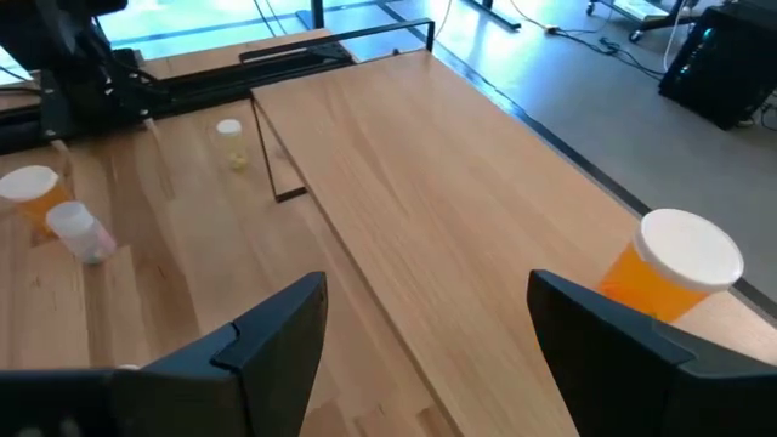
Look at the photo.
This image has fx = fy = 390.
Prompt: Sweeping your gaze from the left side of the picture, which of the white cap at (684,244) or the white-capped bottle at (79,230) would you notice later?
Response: the white cap

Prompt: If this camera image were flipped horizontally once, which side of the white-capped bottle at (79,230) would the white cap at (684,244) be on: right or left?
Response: left

